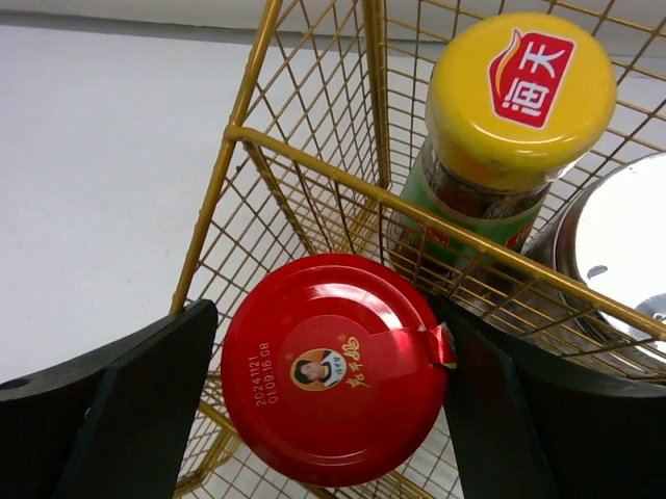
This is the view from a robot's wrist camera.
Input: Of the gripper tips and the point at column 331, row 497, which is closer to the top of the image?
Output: the gripper tips
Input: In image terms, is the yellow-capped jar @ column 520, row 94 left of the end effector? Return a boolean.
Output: false
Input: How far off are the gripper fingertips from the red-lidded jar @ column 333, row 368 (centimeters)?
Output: about 3.7 centimeters
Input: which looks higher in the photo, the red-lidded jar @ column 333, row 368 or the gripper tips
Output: the gripper tips
